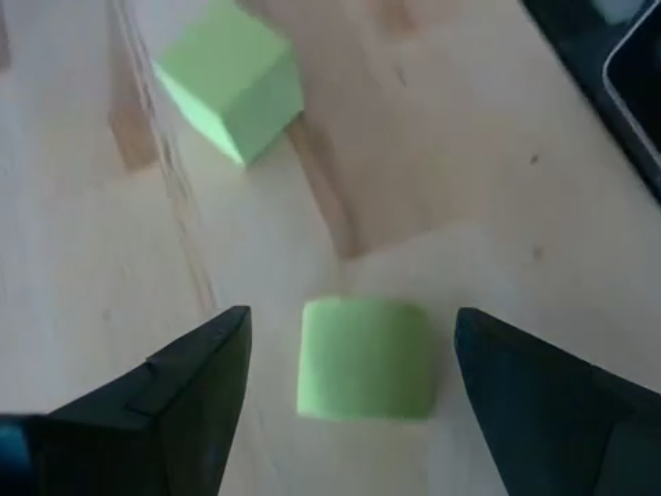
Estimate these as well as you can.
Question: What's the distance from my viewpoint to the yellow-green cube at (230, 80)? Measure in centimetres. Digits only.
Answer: 12.3

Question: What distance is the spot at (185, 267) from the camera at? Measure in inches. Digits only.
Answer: 5.4

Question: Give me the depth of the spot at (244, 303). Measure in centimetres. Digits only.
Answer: 13.2

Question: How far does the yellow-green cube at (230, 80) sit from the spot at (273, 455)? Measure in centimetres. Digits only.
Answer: 10.3

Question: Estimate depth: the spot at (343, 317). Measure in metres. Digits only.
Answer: 0.113

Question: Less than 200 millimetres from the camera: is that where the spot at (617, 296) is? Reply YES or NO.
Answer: YES.

